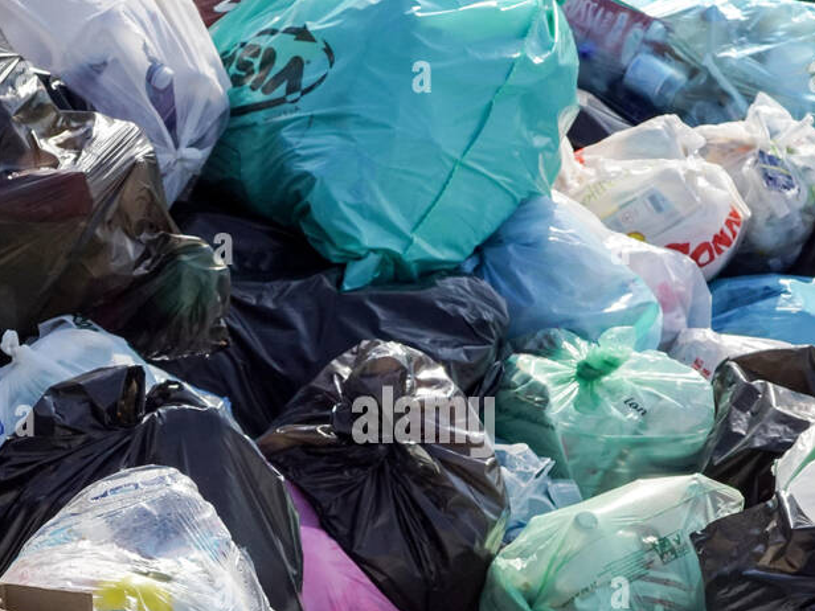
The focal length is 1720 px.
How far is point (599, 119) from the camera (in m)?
4.199
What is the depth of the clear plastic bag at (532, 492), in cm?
307.0
